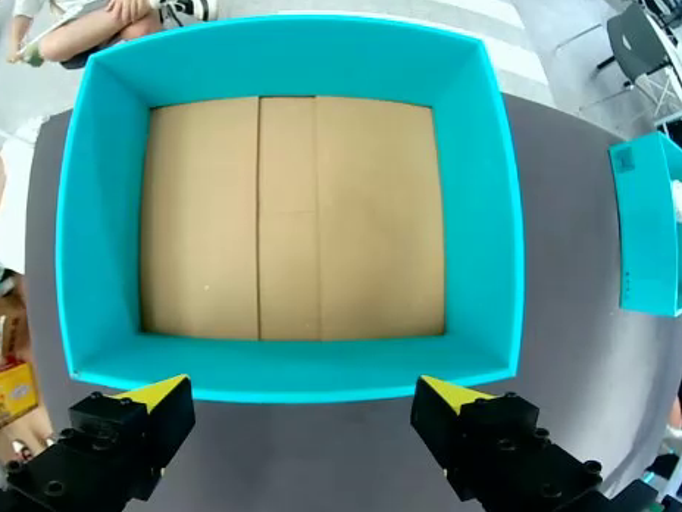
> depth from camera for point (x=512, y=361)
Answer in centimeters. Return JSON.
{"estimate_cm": 21.6}
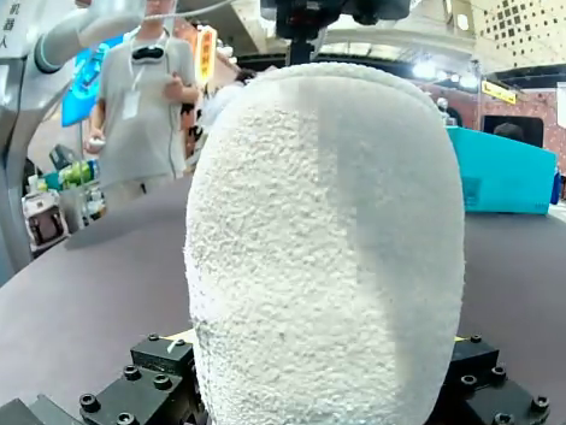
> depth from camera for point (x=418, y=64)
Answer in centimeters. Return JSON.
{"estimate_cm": 479.8}
